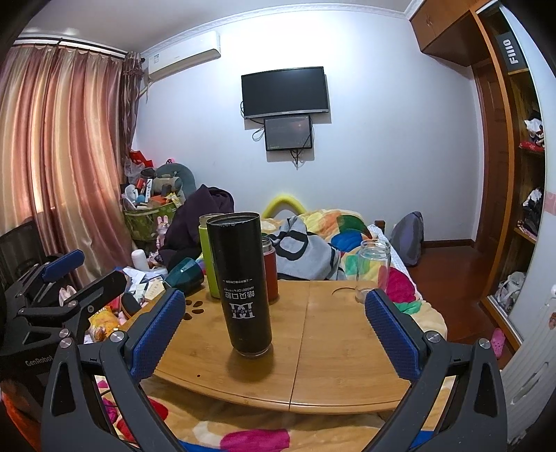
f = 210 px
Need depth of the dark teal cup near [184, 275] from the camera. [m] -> It's 0.459 metres away.
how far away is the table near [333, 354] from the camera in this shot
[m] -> I'd say 0.275 metres.
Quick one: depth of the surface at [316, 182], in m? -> Depth: 1.847 metres.
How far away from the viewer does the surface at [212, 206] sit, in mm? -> It's 1156 millimetres away.
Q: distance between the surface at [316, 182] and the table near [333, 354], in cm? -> Just about 171.3 centimetres.
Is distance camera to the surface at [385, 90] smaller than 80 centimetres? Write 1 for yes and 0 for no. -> 0
